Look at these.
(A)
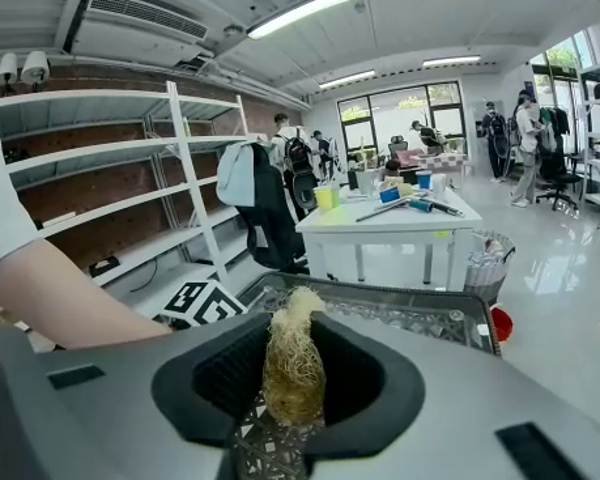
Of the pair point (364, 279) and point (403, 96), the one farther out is point (403, 96).
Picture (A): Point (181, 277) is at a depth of 1.72 m.
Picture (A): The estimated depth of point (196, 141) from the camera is 1.60 m.
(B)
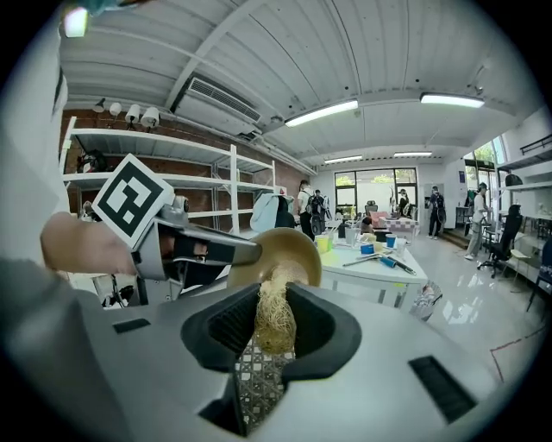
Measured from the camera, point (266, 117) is 2.27 m away.
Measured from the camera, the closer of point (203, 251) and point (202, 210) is point (203, 251).
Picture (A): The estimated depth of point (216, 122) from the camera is 2.46 m.
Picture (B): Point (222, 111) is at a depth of 1.60 m.
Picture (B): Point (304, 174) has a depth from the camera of 5.18 m.
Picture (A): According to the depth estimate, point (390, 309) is 0.43 m from the camera.
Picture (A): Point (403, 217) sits 0.59 m from the camera.
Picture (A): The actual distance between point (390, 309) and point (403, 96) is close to 5.55 m.
